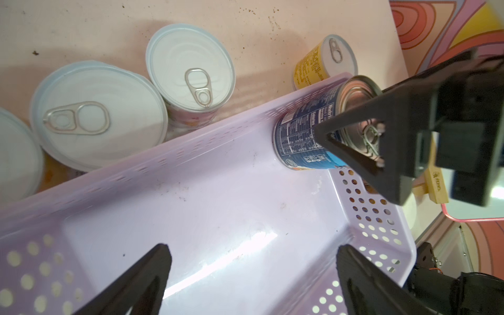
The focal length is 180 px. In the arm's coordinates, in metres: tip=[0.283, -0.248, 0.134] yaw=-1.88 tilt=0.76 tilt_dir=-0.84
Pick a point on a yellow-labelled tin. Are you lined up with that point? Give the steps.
Yellow-labelled tin: pixel (313, 65)
Spot straight below the gripper: (206, 219)
Offset right in the image ≈ 0.129 m
Offset up in the image ≈ 0.189 m
Image right, in the arm's axes = (cos(yaw), sin(yaw)) = (cos(-1.88), sin(-1.88)) = (-0.304, -0.953)
Image up, in the arm's axes = (-sin(yaw), cos(yaw)) = (0.953, -0.304)
Move = offset right × image right + offset up × image up = 0.129 × (-0.304, -0.953) + 0.189 × (0.953, -0.304) = (0.141, -0.180) m
Goal = tip + move = (0.283, -0.248) + (0.141, -0.180) = (0.424, -0.428) m
Length of the move = √(0.141² + (-0.180)²) = 0.229 m
Lined up (within 0.02 m)? 0.229 ≥ 0.02, so no
